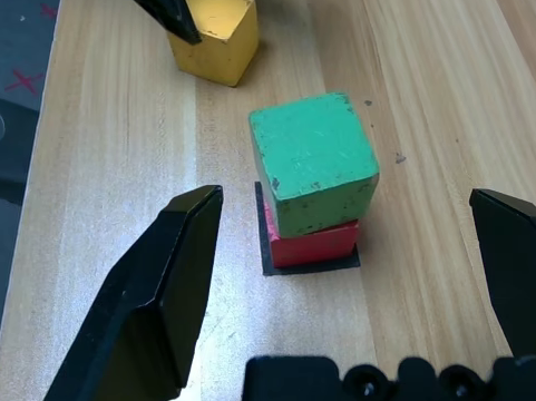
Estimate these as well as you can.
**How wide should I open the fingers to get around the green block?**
That'd be about 1.8 in.

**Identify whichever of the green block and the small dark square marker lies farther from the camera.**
The small dark square marker.

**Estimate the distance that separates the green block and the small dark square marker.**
Somewhere around 3.1 in.

